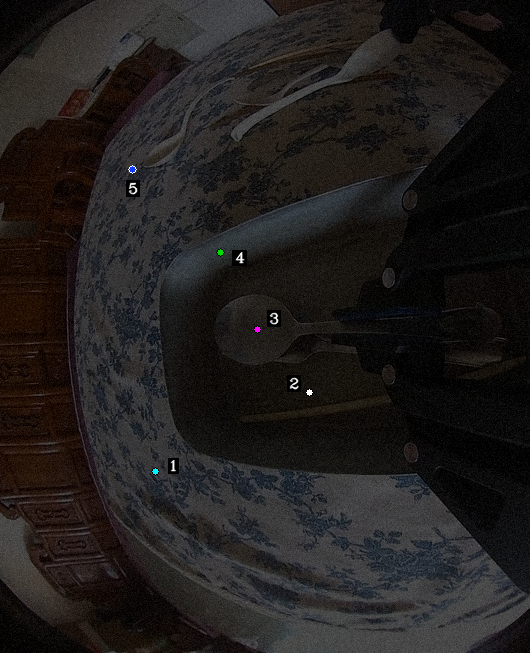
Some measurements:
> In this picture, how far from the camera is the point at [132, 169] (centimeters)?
The point at [132, 169] appears at a camera distance of 31.4 centimeters.
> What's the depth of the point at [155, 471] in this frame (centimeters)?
Measured from the camera, the point at [155, 471] is 25.1 centimeters away.
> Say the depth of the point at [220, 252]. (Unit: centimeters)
The distance between the lens and the point at [220, 252] is 14.8 centimeters.
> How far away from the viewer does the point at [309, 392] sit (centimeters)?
From where the picture was taken, the point at [309, 392] is about 15.5 centimeters away.
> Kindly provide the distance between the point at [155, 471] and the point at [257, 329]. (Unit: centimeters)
The straight-line distance between the point at [155, 471] and the point at [257, 329] is 25.1 centimeters.
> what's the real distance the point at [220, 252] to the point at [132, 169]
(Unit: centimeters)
From the point at [220, 252] to the point at [132, 169] it is 35.0 centimeters.
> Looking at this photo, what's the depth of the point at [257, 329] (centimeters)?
The distance from the camera to the point at [257, 329] is 14.8 centimeters.
